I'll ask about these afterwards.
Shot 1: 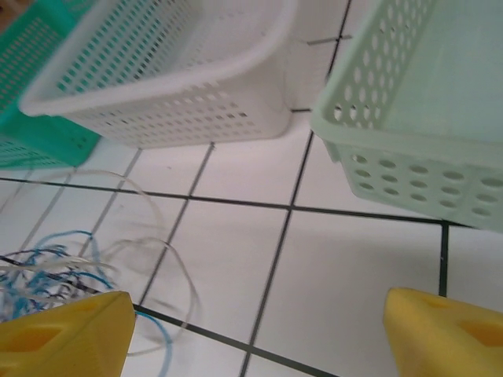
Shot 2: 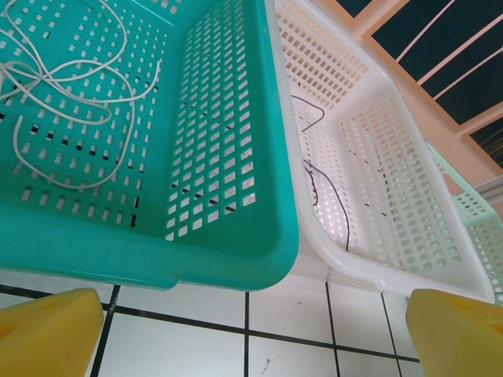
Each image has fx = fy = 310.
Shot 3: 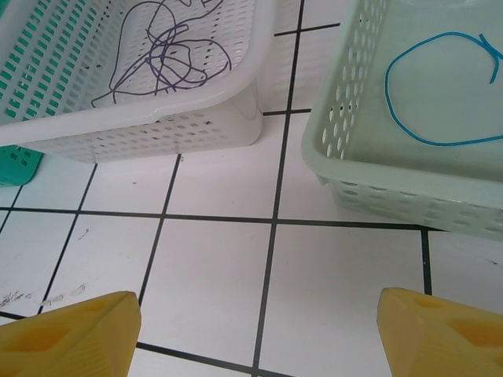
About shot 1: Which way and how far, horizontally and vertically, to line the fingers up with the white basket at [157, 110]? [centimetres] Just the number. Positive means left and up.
(+7.7, +2.0)
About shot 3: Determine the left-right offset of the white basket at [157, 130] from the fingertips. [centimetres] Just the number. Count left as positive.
+6.9
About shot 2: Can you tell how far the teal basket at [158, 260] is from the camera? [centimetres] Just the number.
10.2
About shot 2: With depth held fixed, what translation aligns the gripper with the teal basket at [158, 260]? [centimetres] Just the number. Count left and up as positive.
(+3.1, +0.7)
